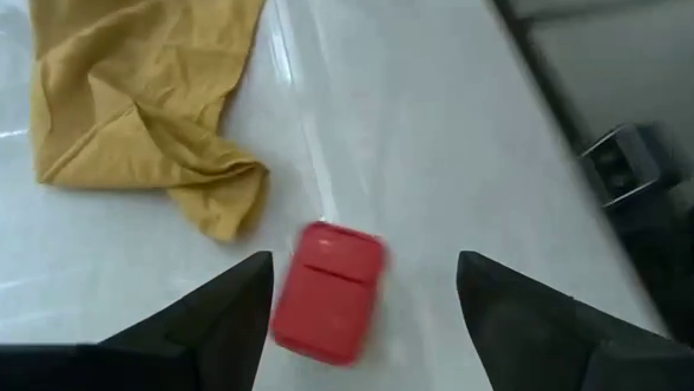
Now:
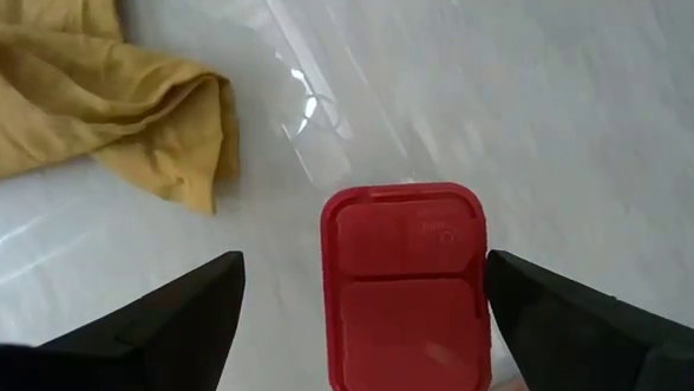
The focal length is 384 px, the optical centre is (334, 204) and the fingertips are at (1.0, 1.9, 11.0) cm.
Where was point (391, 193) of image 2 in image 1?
[340, 229]
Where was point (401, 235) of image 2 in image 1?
[339, 251]
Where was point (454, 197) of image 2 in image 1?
[374, 242]
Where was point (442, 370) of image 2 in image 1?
[335, 333]
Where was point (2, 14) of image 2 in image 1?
[154, 103]
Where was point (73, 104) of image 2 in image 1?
[177, 155]
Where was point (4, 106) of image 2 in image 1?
[138, 145]
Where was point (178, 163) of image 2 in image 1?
[222, 207]
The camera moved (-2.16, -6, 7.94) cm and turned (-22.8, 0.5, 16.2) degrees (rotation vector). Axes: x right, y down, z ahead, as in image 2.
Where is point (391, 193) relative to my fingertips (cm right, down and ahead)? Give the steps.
In image 1: (340, 229)
Lens distortion: small
Without the rotation = (340, 229) rotated by (22.8, -0.5, -16.2) degrees = (321, 71)
Parallax in y = 71 - 193 = -122 px
Pixels from centre = 71 - 204 = -133 px
Depth = (focal length · move down - pixels from centre · move ahead) / parallax = (384 · (-6) - (-133) · 7.94) / (-122) = (-2304 - (-1056.02)) / (-122) = -1247.98 / (-122) = 10.2 cm
Right of the camera = (x - centre x) · depth / focal length = (391 - 334) · 10.2 / 384 = 1.5 cm
Down from the camera = (y - centre y) · depth / focal length = (193 - 204) · 10.2 / 384 = -0.3 cm
From the fingertips = (right, down, depth) - fingertips = (1.5, -0.3, 10.2) - (1.0, 1.9, 11.0) = (0.5, -2.2, -0.8) cm
Is that point where the fingertips would close? no
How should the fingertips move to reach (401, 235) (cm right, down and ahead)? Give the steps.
In image 1: (339, 251)
Lens distortion: small
Without the rotation = (339, 251) rotated by (22.8, -0.5, -16.2) degrees = (327, 94)
Parallax in y = 94 - 235 = -141 px
Pixels from centre = 94 - 204 = -110 px
Depth = (focal length · move down - pixels from centre · move ahead) / parallax = (384 · (-6) - (-110) · 7.94) / (-141) = (-2304 - (-873.4)) / (-141) = -1430.6 / (-141) = 10.1 cm
Right of the camera = (x - centre x) · depth / focal length = (401 - 334) · 10.1 / 384 = 1.8 cm
Down from the camera = (y - centre y) · depth / focal length = (235 - 204) · 10.1 / 384 = 0.8 cm
From the fingertips = (right, down, depth) - fingertips = (1.8, 0.8, 10.1) - (1.0, 1.9, 11.0) = (0.8, -1.1, -0.9) cm
Is that point where the fingertips would close? maybe
